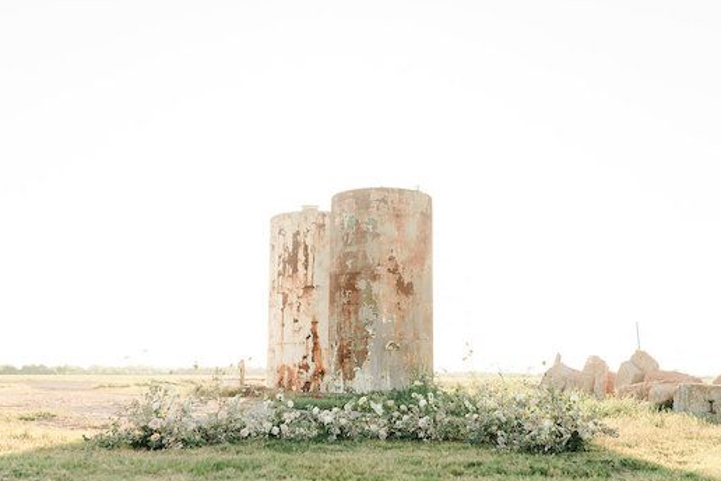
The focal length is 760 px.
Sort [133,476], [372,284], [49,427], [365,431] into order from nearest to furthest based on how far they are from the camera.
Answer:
[133,476]
[365,431]
[49,427]
[372,284]

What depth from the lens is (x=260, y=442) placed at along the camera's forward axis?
7.82 metres

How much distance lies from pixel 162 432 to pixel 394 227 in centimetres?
666

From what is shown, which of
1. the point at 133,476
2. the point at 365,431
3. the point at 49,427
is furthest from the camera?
the point at 49,427

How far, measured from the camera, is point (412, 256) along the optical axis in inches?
530

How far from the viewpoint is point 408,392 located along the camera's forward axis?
478 inches

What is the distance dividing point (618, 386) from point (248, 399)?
7.15 meters

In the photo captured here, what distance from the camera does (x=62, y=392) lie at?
19.4 metres

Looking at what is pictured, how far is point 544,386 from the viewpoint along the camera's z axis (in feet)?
27.7

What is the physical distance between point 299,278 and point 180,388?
16.8ft

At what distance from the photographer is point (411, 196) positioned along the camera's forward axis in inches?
543

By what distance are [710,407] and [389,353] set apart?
16.7 ft

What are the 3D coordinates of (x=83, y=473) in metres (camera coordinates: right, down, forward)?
(-2.23, 1.87, 6.11)

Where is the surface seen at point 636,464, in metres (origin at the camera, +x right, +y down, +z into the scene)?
(2.45, 1.99, 6.70)

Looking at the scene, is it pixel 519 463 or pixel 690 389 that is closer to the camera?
pixel 519 463

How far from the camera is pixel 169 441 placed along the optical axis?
765cm

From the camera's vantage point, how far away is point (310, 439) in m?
8.07

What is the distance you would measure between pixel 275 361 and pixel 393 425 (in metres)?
8.73

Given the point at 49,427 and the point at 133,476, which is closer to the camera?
the point at 133,476

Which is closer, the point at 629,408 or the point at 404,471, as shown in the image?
the point at 404,471

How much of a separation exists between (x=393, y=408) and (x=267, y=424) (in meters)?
1.99

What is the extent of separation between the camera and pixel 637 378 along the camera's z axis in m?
14.6

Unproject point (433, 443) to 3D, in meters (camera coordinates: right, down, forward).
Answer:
(0.78, 2.16, 8.02)
